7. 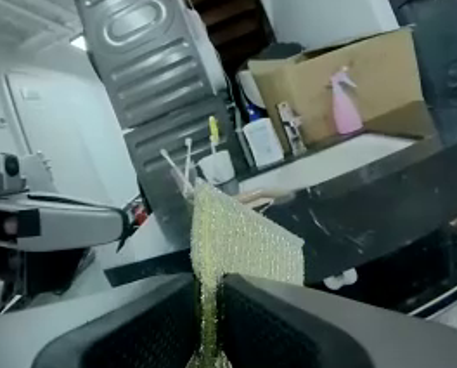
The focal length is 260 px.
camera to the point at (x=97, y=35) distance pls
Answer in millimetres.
Roughly 1017 mm

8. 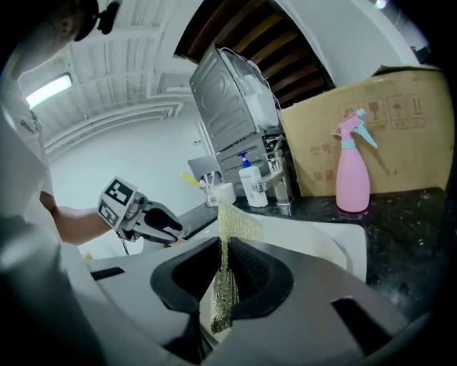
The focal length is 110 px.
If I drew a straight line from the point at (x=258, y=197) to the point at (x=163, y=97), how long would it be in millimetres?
Roughly 2245 mm

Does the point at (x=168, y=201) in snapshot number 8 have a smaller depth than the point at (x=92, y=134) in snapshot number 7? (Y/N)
Y

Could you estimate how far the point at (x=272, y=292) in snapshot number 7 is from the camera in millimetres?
Roughly 95 mm

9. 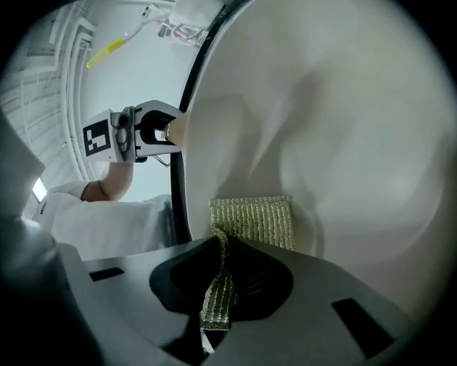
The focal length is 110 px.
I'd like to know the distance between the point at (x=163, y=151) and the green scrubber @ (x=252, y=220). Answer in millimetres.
Roughly 178 mm

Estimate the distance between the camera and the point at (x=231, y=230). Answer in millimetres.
Roughly 111 mm

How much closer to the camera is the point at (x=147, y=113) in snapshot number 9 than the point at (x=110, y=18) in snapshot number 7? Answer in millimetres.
847 mm

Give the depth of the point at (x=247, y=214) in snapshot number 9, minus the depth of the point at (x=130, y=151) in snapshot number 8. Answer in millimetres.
-1533 mm

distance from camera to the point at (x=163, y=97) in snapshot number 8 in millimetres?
Roughly 1430 mm

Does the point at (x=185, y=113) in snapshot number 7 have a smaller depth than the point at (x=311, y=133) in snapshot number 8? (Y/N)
N

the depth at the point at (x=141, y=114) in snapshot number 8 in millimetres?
Roughly 1583 mm

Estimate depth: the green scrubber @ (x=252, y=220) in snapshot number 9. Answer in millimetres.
Roughly 112 mm

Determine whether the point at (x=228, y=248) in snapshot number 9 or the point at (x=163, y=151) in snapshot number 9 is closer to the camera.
The point at (x=228, y=248) in snapshot number 9

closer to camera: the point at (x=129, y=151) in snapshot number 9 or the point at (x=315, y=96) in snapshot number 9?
The point at (x=315, y=96) in snapshot number 9

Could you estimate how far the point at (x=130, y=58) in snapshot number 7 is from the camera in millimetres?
Roughly 1050 mm

